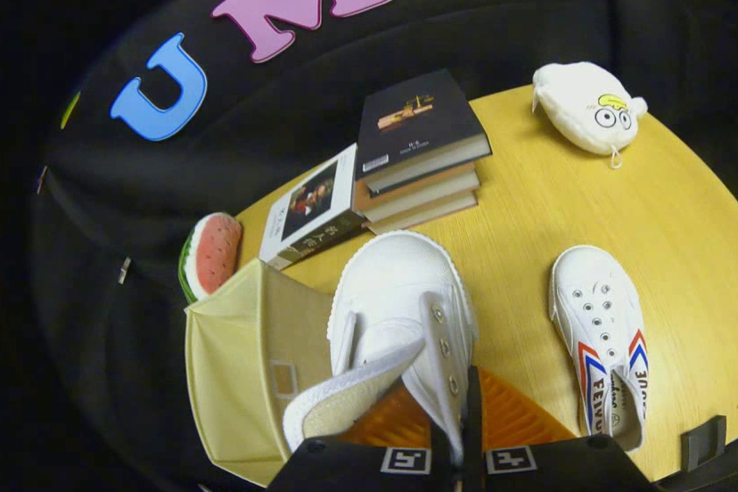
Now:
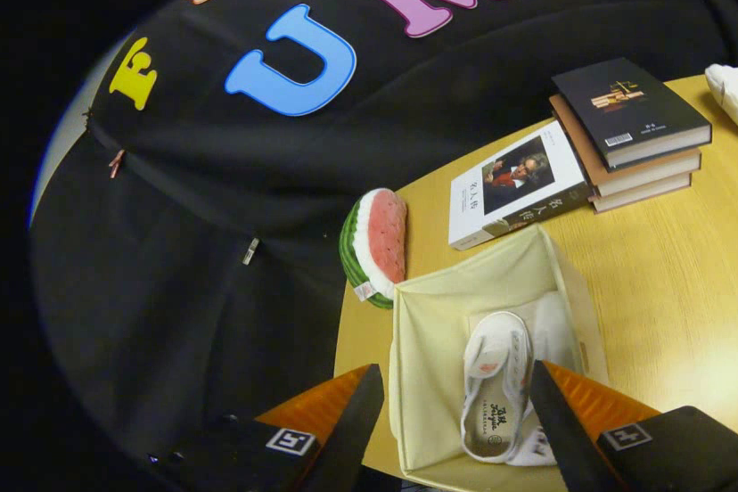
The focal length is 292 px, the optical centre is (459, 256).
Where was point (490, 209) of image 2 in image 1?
[285, 236]
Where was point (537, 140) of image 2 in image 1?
[334, 164]
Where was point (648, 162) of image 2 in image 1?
[414, 184]
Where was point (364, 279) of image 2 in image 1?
[194, 300]
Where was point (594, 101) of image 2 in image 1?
[380, 121]
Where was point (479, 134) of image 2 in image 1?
[318, 153]
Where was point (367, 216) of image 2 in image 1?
[198, 241]
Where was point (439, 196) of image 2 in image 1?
[263, 221]
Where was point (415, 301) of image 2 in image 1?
[209, 322]
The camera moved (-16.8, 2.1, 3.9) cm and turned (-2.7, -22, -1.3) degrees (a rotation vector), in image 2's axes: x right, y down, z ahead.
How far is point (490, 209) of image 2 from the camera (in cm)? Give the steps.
Match in image 1: (285, 236)
Lens distortion: too large to triangulate
Depth ≈ 47.6 cm
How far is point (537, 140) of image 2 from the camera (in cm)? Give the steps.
Match in image 1: (334, 164)
Lens distortion: too large to triangulate
Depth ≈ 45.9 cm
